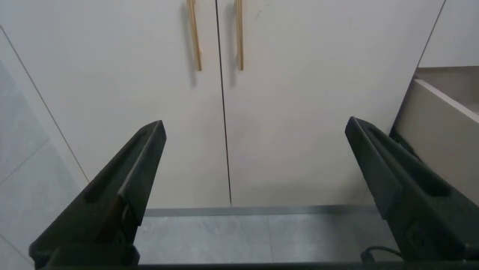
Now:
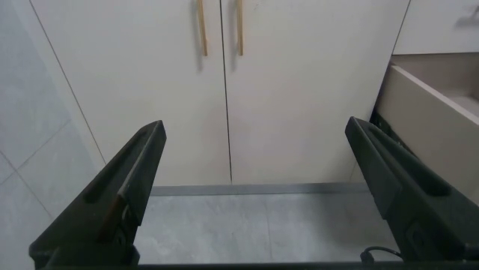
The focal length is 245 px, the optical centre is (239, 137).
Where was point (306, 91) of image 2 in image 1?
[316, 108]
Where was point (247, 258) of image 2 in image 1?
out of view
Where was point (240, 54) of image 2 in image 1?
[240, 66]
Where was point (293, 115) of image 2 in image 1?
[300, 134]
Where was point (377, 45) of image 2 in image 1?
[400, 56]
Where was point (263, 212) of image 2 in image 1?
[266, 236]
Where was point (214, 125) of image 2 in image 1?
[211, 145]
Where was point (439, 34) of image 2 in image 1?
[474, 43]
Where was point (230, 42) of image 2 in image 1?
[229, 53]
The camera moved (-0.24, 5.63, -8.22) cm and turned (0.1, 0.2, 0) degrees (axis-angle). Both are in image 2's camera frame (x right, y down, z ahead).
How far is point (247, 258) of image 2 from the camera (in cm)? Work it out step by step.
Same point in image 1: out of view, so can't triangulate
Depth ≈ 76.3 cm
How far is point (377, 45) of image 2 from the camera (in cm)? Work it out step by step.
Same point in image 1: (400, 56)
Lens distortion: small
With the camera's turn undone = (400, 56) rotated by (-0.1, -0.2, 0) degrees = (399, 57)
Parallax in x = 399 - 377 = 22 px
Pixels from centre = 399 - 239 = 160 px
Depth = (focal length * move right - pixels from centre * move ahead) / parallax = (245 * (-0.24) - 160 * (-8.22)) / 22 = (-58.8 - (-1315.2)) / 22 = 1256.4 / 22 = 57.1 cm
